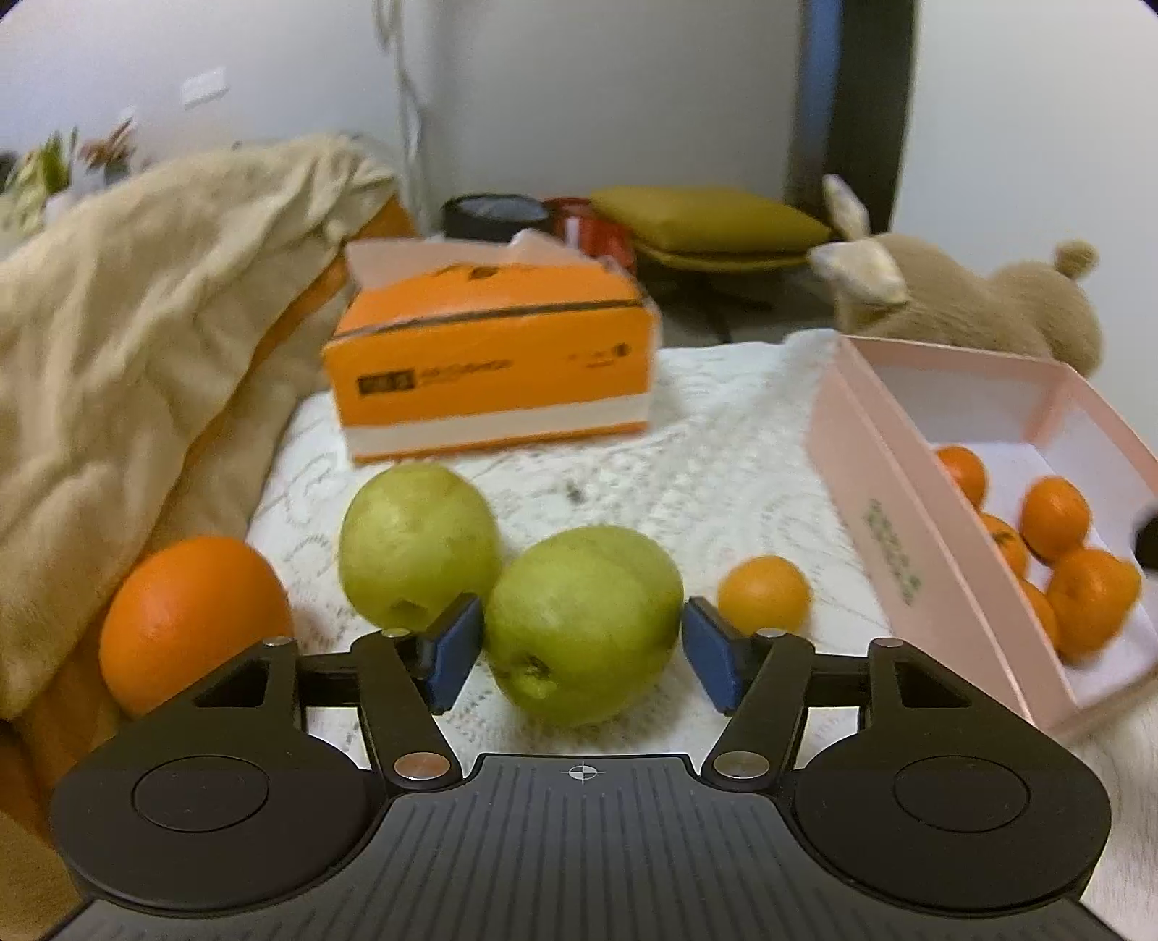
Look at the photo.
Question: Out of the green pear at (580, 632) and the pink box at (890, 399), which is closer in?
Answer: The green pear is in front.

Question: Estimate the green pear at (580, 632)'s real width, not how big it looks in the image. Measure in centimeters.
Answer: Around 4.8 cm across.

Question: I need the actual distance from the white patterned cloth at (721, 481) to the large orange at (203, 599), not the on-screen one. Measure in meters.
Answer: Estimated: 0.220 m.

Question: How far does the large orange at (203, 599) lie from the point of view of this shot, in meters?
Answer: I'd say 0.135 m.

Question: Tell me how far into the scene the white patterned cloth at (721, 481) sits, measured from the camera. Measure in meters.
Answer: Maybe 0.251 m.

